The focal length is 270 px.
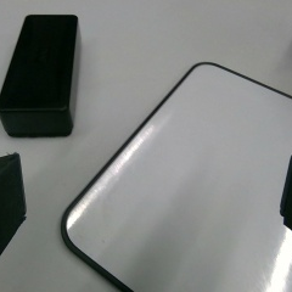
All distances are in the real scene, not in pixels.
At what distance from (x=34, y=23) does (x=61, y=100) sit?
10.1cm

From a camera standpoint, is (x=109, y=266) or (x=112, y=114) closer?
(x=109, y=266)

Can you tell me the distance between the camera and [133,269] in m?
0.147

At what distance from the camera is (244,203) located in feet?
0.579

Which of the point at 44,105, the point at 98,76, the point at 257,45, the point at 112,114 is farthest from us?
the point at 257,45

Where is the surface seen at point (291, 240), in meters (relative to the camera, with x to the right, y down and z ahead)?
(0.088, 0.057, 0.165)

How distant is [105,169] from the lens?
7.18 inches

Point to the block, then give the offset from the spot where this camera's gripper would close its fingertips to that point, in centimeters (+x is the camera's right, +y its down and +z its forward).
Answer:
(36, 73), offset (-8.4, -6.2, 7.9)

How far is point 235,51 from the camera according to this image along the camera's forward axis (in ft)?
0.919

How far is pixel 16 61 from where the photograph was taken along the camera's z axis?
0.198m

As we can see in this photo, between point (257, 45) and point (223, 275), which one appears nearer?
point (223, 275)

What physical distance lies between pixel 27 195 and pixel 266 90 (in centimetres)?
21.6

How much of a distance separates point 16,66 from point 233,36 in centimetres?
22.6

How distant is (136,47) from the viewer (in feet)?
0.884

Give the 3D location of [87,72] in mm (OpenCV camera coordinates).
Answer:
(-55, -68, 241)

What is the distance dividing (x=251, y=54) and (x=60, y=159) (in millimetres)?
222

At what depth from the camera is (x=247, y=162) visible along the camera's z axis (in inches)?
7.71

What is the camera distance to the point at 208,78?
24.8 centimetres
